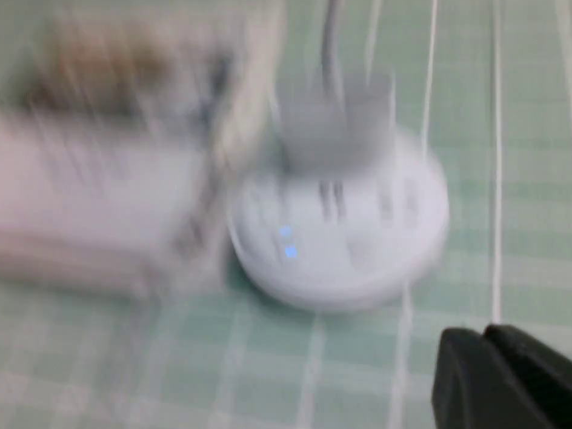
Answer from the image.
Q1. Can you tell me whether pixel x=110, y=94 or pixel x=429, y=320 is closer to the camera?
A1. pixel x=429, y=320

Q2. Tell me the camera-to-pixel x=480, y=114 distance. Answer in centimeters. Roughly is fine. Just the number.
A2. 40

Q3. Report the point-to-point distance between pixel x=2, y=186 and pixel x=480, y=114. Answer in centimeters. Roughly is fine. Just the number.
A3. 36

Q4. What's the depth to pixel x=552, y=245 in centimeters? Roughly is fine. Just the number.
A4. 34

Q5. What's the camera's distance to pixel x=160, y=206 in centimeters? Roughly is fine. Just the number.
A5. 37

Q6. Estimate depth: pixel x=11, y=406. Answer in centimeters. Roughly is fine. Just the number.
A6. 35

